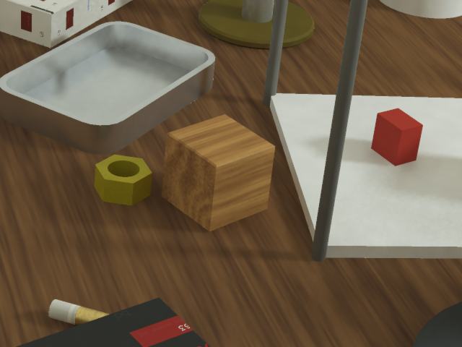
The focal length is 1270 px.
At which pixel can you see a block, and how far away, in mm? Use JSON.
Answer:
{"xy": [396, 136], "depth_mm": 857}

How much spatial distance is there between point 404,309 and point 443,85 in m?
0.307

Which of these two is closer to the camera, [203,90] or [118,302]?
[118,302]

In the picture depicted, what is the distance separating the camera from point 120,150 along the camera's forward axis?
86.6 cm

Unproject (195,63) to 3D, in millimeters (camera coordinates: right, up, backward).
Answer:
(-27, 84, -969)

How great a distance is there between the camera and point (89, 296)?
72.1cm

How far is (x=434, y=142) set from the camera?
90.0 cm

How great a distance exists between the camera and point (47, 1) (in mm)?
992

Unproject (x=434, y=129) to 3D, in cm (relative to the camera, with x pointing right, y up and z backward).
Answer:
(14.7, 3.2, -91.6)

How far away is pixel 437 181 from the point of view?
0.852m

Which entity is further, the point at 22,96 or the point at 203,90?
the point at 203,90

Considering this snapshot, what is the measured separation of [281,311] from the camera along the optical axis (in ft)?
2.381

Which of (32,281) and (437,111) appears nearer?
(32,281)

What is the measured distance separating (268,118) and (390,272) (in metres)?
0.198

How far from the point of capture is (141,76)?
3.140 feet

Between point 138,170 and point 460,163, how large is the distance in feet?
0.744

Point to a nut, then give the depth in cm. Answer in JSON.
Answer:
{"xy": [123, 180], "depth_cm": 79.9}

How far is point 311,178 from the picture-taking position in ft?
2.754

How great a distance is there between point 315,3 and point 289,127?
0.252 meters
